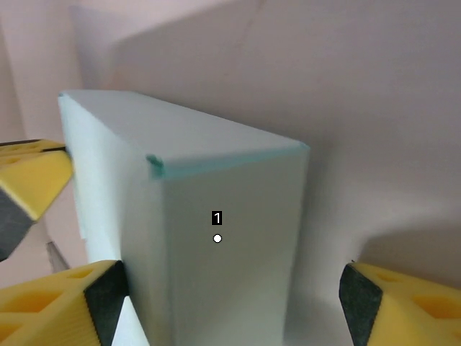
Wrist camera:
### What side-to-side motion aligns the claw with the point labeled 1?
0.4 centimeters to the left.

